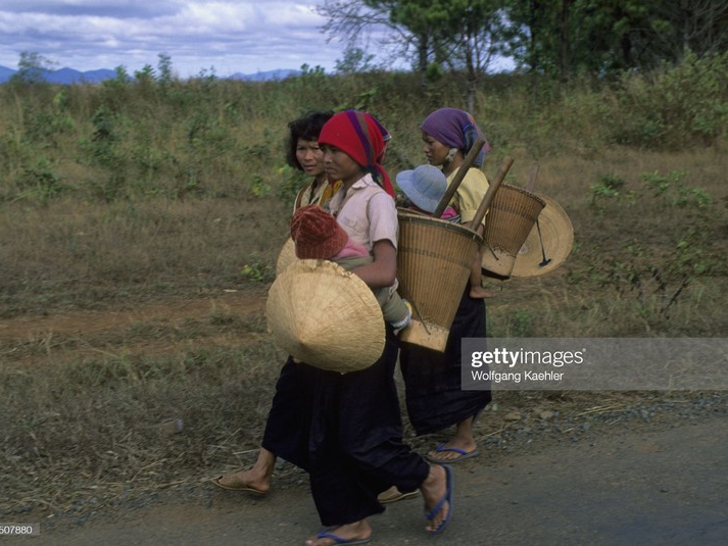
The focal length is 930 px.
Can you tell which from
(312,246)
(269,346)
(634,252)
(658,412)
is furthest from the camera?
(634,252)

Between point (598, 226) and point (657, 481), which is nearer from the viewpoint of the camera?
point (657, 481)

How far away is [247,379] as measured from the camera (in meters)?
4.62

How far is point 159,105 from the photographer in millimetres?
14227

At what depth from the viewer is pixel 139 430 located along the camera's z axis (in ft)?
12.9

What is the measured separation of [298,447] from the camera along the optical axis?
3424mm

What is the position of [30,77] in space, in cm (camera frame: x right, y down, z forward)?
(-554, -325, 1558)

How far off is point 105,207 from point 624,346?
5.76m

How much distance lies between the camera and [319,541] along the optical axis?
323cm

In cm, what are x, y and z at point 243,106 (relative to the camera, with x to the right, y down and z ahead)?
(-191, -264, 1482)

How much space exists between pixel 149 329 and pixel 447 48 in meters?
12.0

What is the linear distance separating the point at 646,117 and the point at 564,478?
11.0 meters

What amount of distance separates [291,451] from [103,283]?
4027 millimetres

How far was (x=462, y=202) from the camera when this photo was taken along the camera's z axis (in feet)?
12.3

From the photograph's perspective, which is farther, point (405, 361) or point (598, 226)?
point (598, 226)

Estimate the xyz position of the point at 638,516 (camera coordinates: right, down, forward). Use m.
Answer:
(1.00, 0.88, 3.36)

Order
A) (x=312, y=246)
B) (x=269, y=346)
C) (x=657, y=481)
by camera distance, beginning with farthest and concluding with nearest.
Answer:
1. (x=269, y=346)
2. (x=657, y=481)
3. (x=312, y=246)

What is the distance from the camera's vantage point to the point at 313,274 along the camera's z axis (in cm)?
287

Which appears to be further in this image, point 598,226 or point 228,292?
point 598,226

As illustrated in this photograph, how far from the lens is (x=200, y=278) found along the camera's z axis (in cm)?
728

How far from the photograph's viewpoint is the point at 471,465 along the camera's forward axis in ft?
13.0

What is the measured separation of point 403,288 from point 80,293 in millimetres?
4114

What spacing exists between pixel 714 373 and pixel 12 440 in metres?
3.42
